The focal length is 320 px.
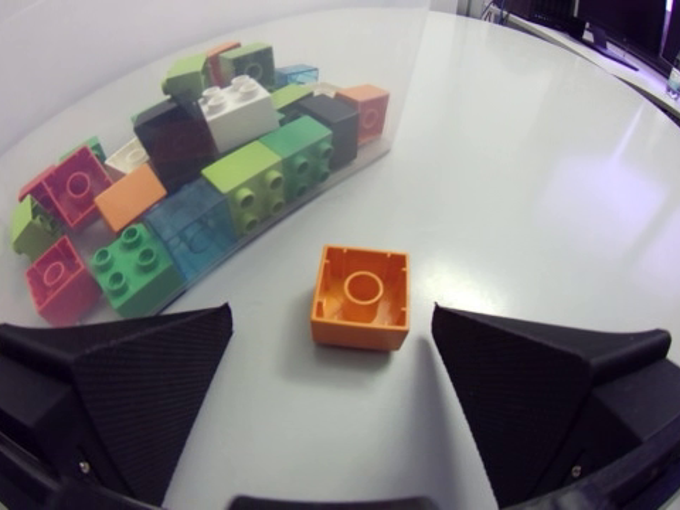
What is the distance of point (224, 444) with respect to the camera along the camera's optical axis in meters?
0.092

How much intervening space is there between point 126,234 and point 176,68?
5.5cm

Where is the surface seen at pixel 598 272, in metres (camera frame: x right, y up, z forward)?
(0.145, -0.013, 0.137)

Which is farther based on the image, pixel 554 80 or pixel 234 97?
pixel 554 80

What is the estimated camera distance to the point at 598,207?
17.1 centimetres

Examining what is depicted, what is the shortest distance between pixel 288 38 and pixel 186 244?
0.083 m

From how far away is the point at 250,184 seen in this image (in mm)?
121

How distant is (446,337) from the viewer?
0.334 ft

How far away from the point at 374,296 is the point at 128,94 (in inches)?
3.92

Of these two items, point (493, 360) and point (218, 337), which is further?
point (218, 337)

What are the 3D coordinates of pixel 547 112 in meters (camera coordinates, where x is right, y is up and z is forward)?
(0.217, 0.142, 0.258)

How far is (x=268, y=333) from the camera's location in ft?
0.393

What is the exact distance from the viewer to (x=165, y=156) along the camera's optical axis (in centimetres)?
8.2

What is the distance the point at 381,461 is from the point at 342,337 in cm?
4.6

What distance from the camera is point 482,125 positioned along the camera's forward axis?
8.84 inches

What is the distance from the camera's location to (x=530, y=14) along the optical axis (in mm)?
787

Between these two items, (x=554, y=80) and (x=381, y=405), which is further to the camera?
(x=554, y=80)

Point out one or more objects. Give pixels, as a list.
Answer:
- small orange square duplo brick (359, 296)
